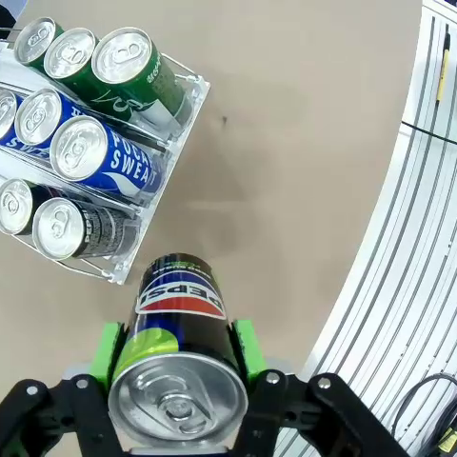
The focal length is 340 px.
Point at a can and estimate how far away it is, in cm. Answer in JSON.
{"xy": [176, 394], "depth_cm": 10.7}
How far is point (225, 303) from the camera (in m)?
0.360
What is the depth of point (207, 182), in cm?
36.8
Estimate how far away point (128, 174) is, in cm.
29.2
